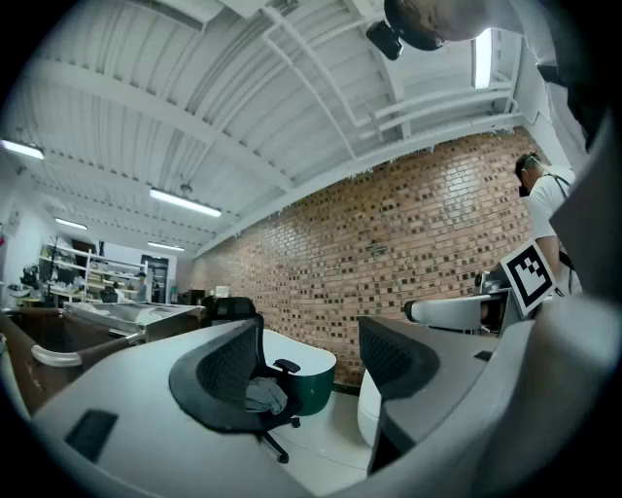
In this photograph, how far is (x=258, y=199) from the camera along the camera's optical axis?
9.274 feet

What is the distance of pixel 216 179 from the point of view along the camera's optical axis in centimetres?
209.9

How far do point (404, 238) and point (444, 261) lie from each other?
415mm

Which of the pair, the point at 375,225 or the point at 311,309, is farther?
the point at 311,309

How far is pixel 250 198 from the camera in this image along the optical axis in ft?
9.099

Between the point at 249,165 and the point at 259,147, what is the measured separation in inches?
11.04

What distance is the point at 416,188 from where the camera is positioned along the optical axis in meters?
1.238

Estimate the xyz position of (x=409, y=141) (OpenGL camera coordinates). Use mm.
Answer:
(1122, 1174, -1234)

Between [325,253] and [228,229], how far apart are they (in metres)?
3.024

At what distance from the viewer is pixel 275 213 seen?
8.034 feet

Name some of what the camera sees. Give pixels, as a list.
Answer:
- clothing (262,394)

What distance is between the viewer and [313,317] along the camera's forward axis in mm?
1628

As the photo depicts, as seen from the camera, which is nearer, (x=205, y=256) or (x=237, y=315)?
(x=237, y=315)

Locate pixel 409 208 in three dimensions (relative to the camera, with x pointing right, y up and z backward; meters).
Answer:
(0.990, 0.373, -1.256)

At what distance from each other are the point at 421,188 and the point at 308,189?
1474 millimetres

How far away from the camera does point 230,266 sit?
10.140 ft

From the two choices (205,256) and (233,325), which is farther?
(205,256)

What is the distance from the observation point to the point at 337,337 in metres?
1.405
